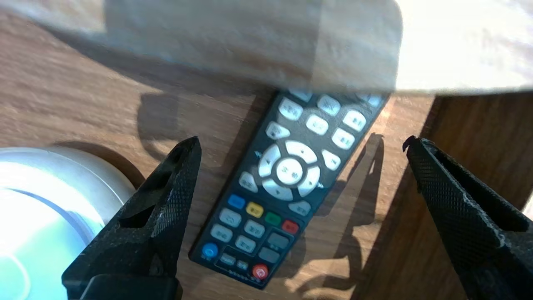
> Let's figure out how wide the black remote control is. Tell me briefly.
roughly 46 mm
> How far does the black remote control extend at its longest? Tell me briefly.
Estimated 112 mm.
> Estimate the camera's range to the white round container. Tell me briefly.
The depth is 101 mm.
